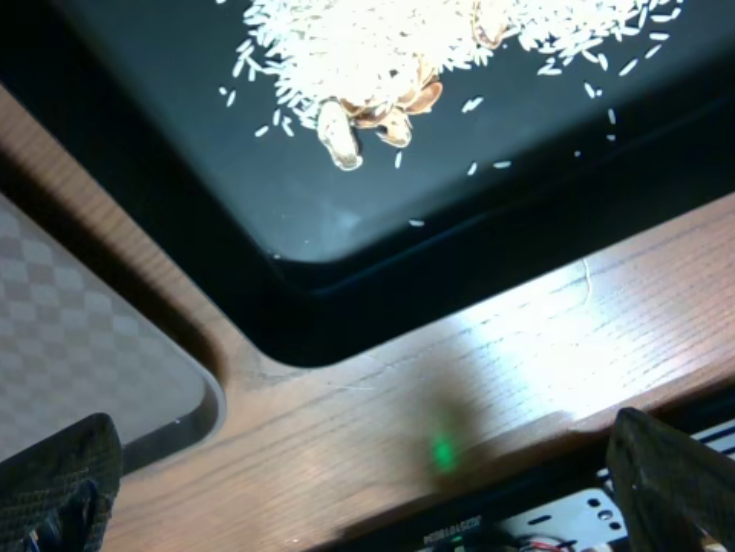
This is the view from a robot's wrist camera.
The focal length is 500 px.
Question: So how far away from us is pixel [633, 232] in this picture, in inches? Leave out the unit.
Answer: 6.8

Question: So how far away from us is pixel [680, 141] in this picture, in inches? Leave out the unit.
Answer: 7.4

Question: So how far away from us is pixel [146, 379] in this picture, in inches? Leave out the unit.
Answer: 10.8

